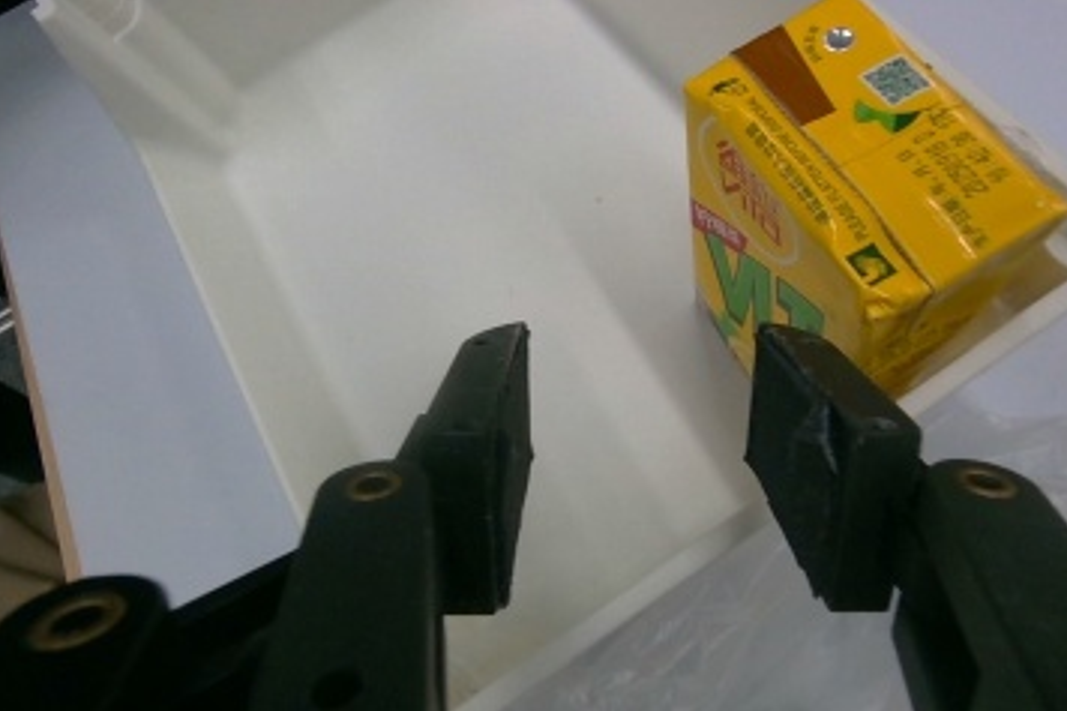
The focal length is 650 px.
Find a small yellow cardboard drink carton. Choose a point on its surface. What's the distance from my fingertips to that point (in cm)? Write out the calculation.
Where the fingertips would meet: pixel (655, 394), depth ~ 11.2 cm
Small yellow cardboard drink carton: pixel (852, 190), depth ~ 11.6 cm
Ahead = object depth - fingertip depth = 11.6 - 11.2 = 0.4 cm
Right of the fingertips ~ 3.6 cm
Down from the fingertips ~ -3.6 cm
Distance = sqrt(ahead**2 + right**2 + down**2) = sqrt(0.4**2 + 3.6**2 + (-3.6)**2) = 5.1 cm
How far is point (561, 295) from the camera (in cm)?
23.6
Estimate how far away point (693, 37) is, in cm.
24.8
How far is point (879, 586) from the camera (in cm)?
8.0
